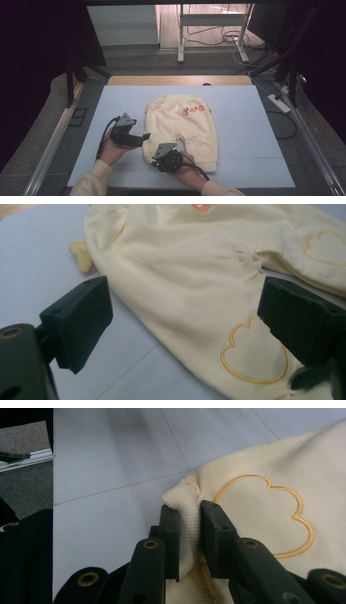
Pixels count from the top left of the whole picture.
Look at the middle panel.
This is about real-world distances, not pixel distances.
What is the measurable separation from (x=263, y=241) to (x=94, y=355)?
0.232 metres

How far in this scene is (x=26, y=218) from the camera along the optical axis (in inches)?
10.39

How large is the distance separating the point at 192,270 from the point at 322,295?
156 millimetres

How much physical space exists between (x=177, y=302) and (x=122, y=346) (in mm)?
70

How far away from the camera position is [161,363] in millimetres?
166

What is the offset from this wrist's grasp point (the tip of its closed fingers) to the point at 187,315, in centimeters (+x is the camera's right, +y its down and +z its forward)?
(0.9, 1.8, 6.6)

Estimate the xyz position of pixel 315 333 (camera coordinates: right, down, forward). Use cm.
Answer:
(5.3, 1.2, 6.5)

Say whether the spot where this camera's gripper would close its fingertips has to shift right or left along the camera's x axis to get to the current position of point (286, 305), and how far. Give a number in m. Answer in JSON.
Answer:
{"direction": "right", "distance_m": 0.045}

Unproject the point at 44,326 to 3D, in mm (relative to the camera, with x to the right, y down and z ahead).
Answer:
(-46, 9, 63)

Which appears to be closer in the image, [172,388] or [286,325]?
[286,325]

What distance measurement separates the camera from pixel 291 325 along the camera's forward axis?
0.247 feet

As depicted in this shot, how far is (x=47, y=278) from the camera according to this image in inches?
8.27

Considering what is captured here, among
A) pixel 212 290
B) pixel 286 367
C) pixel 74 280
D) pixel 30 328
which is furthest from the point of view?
pixel 74 280

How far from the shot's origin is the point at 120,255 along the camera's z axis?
0.702 ft

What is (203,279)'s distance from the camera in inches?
7.78

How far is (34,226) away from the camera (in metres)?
0.255

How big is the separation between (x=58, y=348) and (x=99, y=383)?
0.108m

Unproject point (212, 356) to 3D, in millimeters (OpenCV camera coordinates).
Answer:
(35, 48, 156)

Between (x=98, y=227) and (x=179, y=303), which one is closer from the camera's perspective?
(x=179, y=303)

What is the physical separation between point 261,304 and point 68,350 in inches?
3.55

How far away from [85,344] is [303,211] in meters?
0.374

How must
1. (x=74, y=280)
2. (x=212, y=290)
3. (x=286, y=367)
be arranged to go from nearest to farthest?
(x=286, y=367) → (x=212, y=290) → (x=74, y=280)

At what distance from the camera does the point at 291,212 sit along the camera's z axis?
29.1cm

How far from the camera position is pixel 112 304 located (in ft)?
0.641

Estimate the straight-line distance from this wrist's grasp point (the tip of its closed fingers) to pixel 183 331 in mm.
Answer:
68

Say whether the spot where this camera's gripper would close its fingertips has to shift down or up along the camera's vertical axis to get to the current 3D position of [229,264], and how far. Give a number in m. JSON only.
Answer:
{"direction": "up", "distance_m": 0.038}

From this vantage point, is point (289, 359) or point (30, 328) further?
point (289, 359)
